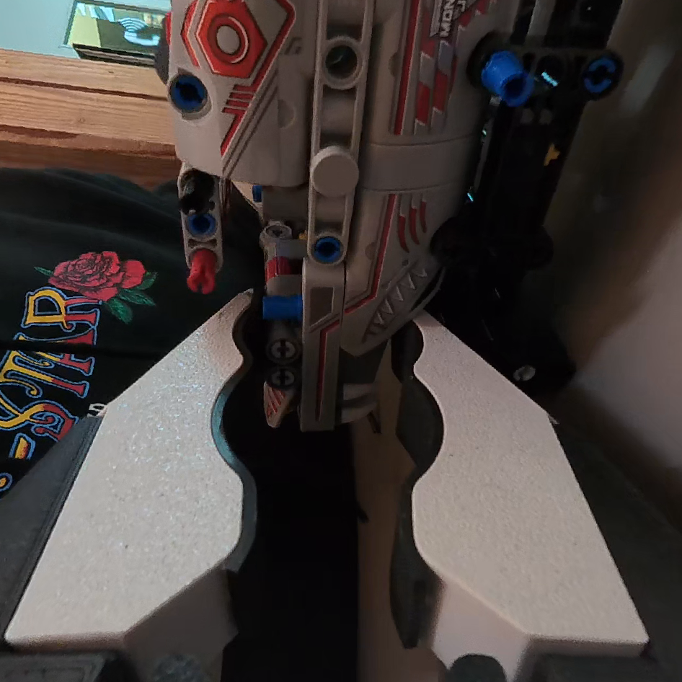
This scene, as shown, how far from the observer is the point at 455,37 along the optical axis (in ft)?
0.321

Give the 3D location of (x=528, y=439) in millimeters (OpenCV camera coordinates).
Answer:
(29, 15, 90)

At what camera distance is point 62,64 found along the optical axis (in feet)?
2.778

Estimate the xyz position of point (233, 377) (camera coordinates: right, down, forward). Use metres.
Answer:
(-0.019, 0.006, 0.102)

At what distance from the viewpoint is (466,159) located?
11.4cm

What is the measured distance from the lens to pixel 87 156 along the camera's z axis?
0.814 metres

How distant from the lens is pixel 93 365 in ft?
1.086

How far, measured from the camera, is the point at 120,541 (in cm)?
7.2

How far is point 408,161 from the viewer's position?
0.106 m

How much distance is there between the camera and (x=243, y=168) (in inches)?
4.01

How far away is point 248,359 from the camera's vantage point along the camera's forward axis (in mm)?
122
